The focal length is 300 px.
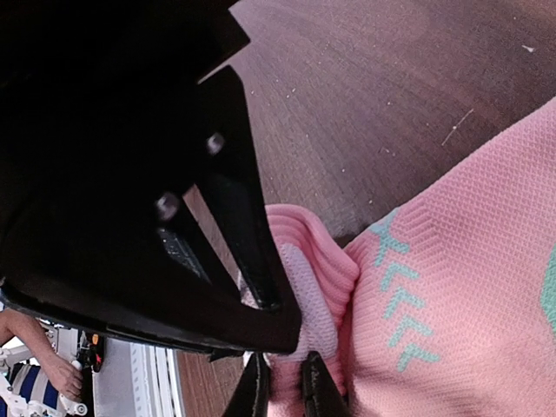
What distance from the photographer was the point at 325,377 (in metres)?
0.07

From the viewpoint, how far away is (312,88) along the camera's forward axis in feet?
0.54

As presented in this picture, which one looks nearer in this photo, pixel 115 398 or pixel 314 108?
pixel 314 108

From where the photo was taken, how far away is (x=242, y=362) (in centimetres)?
14.4

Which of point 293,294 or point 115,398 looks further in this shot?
point 115,398

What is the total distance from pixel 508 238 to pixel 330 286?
0.191ft

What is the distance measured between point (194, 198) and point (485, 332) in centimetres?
23.0

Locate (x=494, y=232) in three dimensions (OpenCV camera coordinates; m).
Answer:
(0.058, 0.007, 0.066)

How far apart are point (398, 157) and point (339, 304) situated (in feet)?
0.20

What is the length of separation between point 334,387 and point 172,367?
0.632 ft

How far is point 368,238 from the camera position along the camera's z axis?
0.308ft

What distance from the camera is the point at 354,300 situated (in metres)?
0.09

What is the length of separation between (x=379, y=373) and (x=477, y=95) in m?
0.10

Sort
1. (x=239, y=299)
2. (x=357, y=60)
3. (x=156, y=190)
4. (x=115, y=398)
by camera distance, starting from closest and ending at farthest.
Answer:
(x=156, y=190) → (x=239, y=299) → (x=357, y=60) → (x=115, y=398)

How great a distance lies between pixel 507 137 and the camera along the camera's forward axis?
0.214 ft

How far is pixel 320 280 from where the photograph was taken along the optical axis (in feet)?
0.32

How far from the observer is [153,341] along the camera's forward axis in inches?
2.59

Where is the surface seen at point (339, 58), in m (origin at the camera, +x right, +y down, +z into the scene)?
(0.032, -0.084, 0.152)

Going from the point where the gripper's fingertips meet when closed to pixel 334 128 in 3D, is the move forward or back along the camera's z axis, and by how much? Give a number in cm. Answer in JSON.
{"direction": "forward", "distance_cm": 4.8}

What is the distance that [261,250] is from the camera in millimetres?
80

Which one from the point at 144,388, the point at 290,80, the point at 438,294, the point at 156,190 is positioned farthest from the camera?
the point at 144,388

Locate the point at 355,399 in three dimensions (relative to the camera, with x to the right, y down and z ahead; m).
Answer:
(0.025, 0.065, 0.083)

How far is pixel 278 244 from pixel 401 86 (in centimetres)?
8.5

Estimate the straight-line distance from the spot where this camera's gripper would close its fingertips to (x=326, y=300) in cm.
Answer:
2.7

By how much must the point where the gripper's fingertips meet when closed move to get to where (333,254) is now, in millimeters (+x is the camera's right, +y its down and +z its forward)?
(16, -38, 7)

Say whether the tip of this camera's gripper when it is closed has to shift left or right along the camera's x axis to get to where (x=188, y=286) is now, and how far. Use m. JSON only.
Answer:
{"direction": "left", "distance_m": 0.019}
